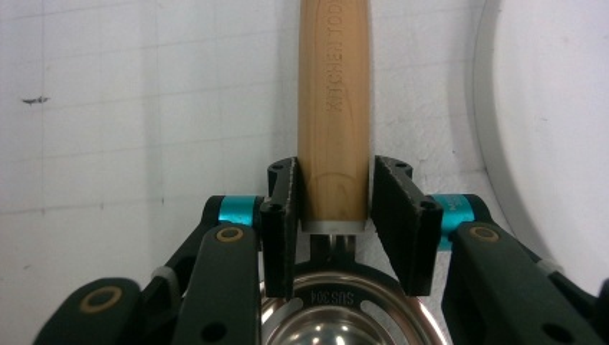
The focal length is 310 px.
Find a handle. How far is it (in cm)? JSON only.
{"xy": [335, 86], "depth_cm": 9.3}
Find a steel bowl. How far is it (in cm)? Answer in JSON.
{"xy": [338, 316], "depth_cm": 9.0}
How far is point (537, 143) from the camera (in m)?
0.101
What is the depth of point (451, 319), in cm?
6.7
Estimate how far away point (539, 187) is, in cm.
9.9
